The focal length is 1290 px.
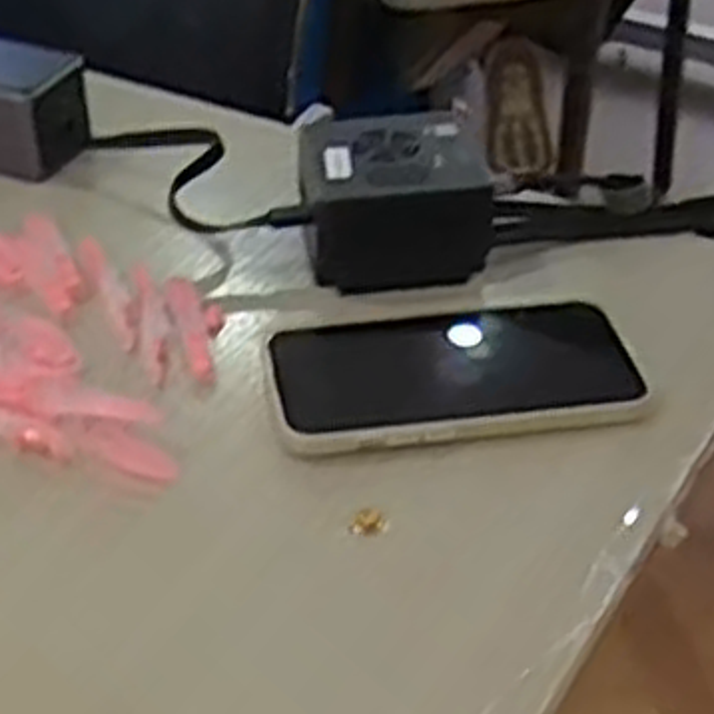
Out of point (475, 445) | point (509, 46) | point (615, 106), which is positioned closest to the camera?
point (475, 445)

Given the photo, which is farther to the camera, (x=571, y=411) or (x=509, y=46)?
(x=509, y=46)

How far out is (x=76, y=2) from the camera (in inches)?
67.91

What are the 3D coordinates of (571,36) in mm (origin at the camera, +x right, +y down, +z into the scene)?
(244, -366, 1552)

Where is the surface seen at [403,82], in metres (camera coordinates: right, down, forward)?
(0.067, -0.402, 1.962)

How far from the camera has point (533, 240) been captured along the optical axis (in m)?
0.597

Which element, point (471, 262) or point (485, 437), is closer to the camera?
point (485, 437)

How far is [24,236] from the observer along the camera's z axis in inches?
23.28

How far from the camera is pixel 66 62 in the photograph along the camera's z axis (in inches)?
24.84

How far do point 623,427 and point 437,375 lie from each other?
0.245 feet

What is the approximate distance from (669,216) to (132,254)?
0.785 ft

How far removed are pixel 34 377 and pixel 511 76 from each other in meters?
1.463

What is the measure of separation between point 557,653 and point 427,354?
149 mm

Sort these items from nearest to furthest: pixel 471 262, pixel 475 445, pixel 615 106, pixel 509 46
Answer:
pixel 475 445 < pixel 471 262 < pixel 509 46 < pixel 615 106

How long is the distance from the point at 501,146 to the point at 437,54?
0.174m

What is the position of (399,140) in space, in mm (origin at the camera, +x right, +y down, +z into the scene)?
(18, -93, 576)

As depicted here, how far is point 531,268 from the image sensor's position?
57.7 cm

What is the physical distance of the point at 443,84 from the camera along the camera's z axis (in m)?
2.015

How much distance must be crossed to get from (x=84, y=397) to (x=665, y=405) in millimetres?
223

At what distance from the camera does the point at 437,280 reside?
0.570 meters

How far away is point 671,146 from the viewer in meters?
1.853

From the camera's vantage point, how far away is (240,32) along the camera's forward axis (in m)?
1.678

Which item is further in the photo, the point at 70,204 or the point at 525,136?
the point at 525,136
